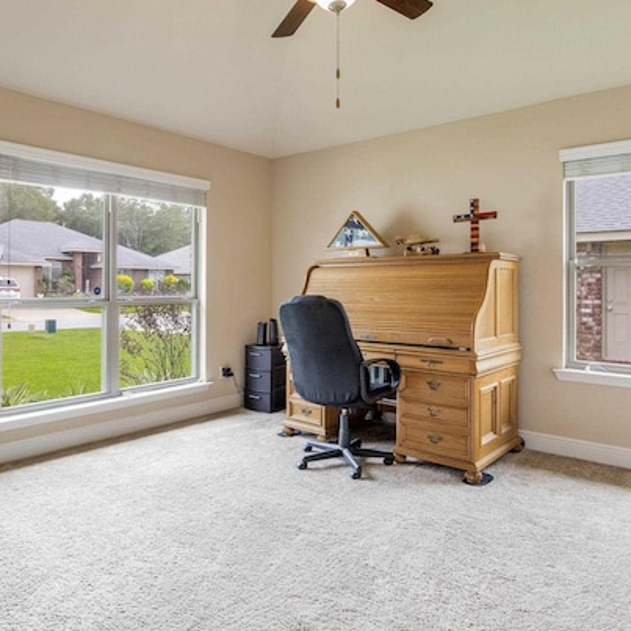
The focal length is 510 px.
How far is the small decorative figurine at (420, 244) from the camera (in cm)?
385.5
